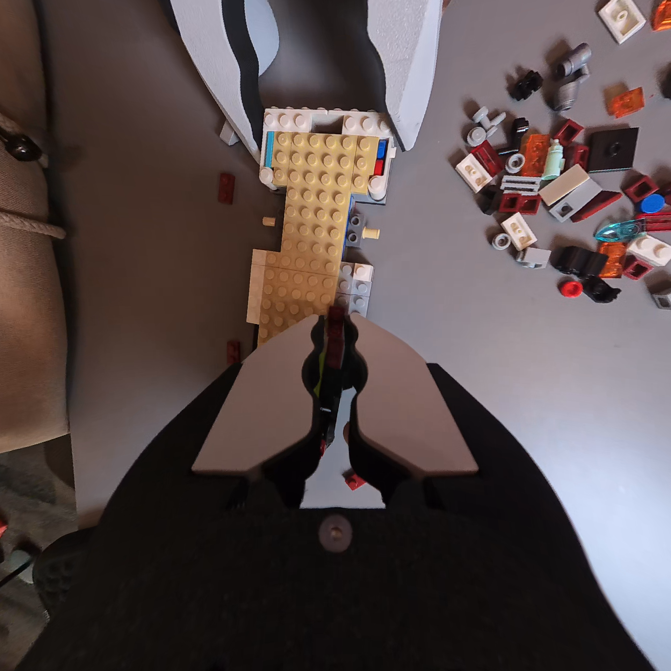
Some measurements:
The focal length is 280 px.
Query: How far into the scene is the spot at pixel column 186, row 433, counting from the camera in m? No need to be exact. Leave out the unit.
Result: 0.07
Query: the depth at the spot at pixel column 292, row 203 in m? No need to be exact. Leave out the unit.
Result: 0.14
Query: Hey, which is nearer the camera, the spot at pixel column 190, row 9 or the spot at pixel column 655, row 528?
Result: spot at pixel column 190, row 9
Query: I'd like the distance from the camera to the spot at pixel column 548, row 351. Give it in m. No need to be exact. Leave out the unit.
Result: 0.14
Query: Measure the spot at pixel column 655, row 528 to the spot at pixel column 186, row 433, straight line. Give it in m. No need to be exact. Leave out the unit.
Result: 0.23
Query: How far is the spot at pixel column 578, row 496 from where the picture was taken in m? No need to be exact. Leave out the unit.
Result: 0.15
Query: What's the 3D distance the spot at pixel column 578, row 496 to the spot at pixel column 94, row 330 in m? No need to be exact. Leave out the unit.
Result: 0.33
